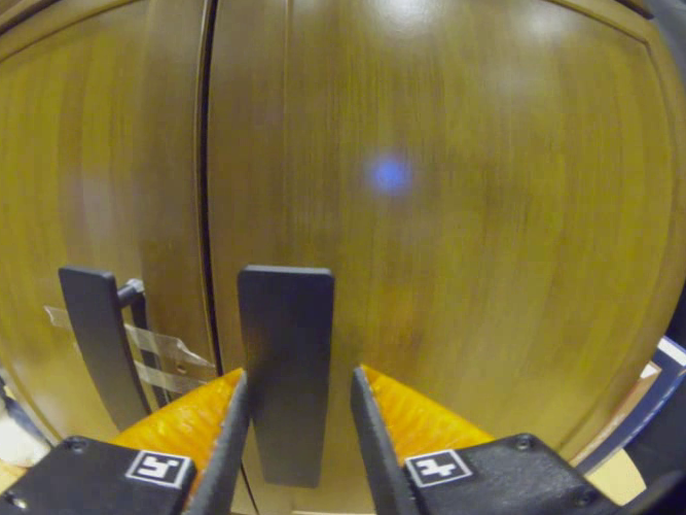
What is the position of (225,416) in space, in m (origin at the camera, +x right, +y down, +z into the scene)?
(-0.040, 0.066, 0.099)

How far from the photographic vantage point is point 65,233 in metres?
0.127

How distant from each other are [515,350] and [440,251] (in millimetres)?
78

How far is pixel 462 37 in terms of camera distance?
10.0 cm

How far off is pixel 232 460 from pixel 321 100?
0.489 feet

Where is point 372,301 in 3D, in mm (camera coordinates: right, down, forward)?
(13, 21, 137)

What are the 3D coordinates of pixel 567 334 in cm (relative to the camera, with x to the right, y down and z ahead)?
(12.5, 4.8, 14.4)

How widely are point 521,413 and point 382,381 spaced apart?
0.116m

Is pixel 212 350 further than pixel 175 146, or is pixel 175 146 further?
pixel 212 350

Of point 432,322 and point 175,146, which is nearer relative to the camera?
point 175,146

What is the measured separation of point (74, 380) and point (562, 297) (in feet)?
1.038

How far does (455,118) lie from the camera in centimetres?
11.3

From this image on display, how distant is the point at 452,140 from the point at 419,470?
0.125 metres

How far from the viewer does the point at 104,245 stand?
13.0 cm

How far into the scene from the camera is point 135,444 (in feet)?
0.232

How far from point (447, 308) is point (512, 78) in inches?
4.61

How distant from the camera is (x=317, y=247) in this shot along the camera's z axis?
12.9cm

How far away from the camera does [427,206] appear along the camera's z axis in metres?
0.124

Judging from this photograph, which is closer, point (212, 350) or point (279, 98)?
point (279, 98)

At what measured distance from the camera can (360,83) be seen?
0.109 metres

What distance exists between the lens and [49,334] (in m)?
0.150
